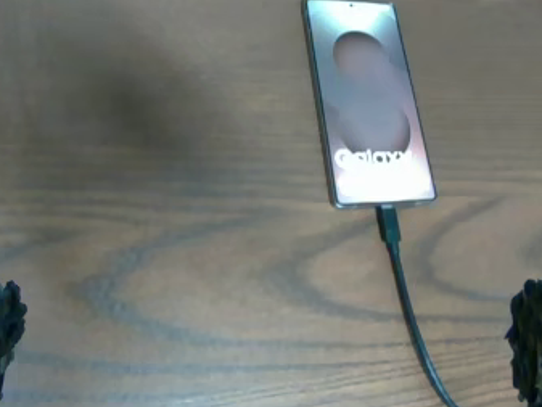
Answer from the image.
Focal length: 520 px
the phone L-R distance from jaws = right by 0.07 meters
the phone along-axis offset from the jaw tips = 0.26 meters
